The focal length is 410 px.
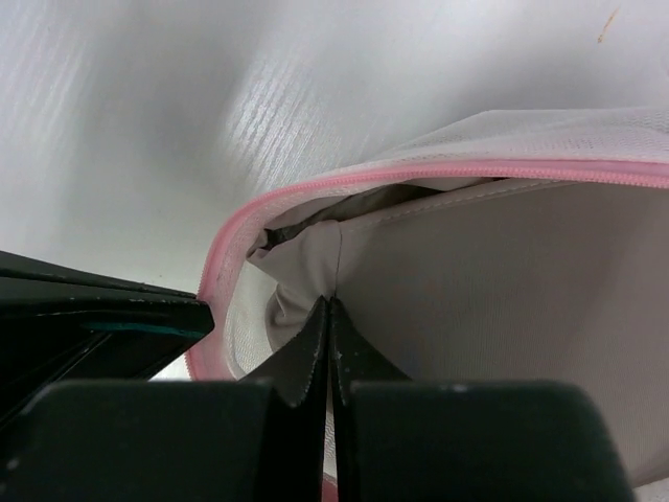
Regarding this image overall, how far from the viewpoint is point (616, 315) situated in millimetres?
123

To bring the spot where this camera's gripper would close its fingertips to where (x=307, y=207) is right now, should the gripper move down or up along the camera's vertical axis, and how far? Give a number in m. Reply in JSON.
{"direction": "up", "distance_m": 0.035}

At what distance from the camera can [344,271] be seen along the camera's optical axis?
0.137 m

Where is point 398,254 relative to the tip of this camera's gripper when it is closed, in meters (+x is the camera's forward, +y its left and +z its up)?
(-0.016, -0.023, 0.020)

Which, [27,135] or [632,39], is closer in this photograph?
[632,39]

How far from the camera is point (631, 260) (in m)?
0.121

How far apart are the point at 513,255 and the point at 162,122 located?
0.140 metres

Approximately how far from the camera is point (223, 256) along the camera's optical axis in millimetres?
135

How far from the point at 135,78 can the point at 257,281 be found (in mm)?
93

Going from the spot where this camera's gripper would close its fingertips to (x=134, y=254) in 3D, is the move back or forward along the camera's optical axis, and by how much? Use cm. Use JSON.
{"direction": "forward", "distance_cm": 2.8}

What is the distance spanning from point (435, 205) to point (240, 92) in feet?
0.287

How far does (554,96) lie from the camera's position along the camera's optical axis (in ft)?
0.495

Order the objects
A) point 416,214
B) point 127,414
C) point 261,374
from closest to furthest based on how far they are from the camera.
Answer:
point 127,414
point 261,374
point 416,214

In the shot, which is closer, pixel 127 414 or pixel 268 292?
pixel 127 414

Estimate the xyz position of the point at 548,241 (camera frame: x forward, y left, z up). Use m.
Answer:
(0.126, -0.067, 0.003)

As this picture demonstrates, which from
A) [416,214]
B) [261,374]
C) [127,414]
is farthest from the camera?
[416,214]

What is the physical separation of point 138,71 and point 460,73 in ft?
0.406

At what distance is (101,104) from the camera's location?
16.2cm

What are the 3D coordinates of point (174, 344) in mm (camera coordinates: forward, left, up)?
(128, 50, -29)

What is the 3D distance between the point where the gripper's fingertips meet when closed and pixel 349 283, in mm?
17

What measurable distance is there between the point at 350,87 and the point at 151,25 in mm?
80

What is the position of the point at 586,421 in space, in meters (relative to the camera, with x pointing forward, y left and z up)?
(0.033, -0.020, -0.014)

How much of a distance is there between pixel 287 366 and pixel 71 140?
0.144 metres

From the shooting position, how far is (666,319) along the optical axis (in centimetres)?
11.9

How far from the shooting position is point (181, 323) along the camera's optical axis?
4.97 inches

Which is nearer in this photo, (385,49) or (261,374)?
(261,374)

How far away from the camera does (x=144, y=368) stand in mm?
123
